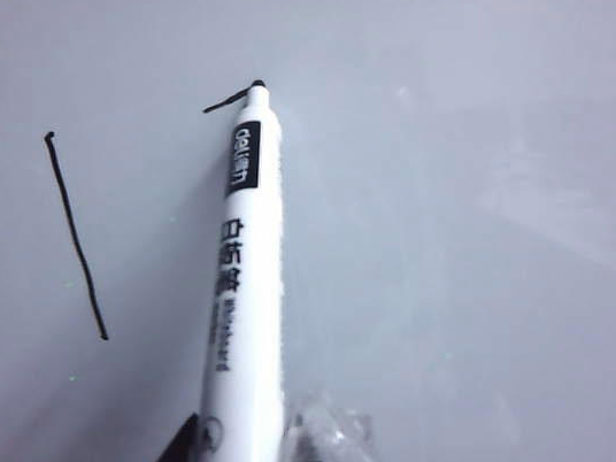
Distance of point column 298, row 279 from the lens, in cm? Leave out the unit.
18.4
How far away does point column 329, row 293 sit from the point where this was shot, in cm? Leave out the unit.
18.5
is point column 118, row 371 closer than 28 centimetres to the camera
yes
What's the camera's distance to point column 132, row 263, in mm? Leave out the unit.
187
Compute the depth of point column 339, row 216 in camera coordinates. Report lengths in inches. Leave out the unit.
7.2
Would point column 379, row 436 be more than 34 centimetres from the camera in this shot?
no
